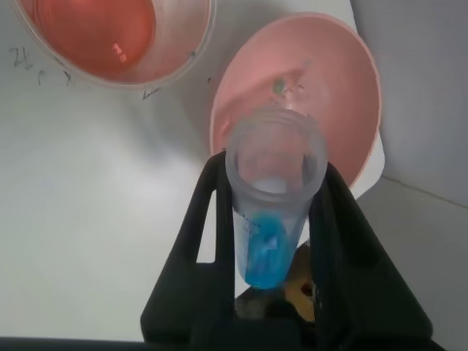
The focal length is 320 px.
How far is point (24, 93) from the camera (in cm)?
20.4
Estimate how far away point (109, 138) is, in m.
0.238
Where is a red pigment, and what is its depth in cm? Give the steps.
Position in the image: (98, 30)
Endpoints: (45, 38), (152, 38)
Apparent size = 152 − 45 = 107 px
True size ≈ 6.7 cm
Depth = focal length × true size / apparent size = 320 × 6.7 / 107 = 20.0 cm
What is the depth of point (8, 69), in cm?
19.7
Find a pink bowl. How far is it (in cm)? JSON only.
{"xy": [306, 50], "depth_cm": 24.7}
